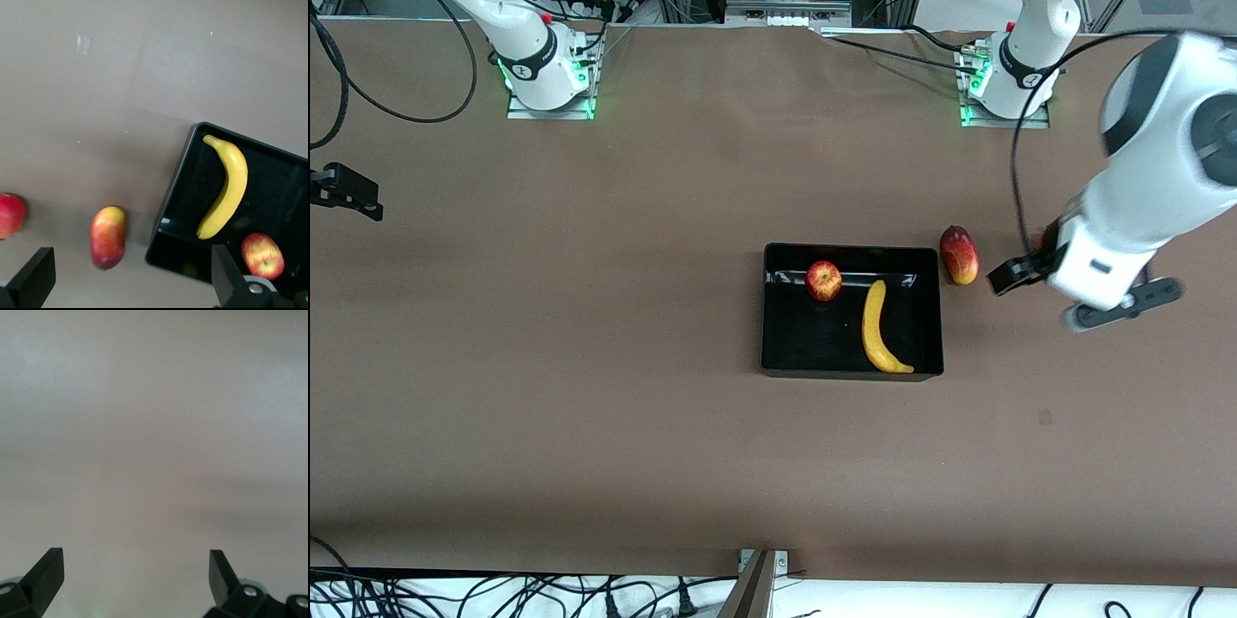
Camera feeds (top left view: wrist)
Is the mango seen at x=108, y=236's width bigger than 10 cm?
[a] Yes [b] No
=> [b] No
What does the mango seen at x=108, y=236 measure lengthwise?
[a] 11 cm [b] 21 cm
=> [a] 11 cm
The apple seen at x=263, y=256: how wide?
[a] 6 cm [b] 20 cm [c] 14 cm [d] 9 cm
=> [a] 6 cm
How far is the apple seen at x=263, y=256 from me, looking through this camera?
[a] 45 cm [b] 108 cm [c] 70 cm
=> [a] 45 cm
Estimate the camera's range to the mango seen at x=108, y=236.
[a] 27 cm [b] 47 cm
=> [b] 47 cm
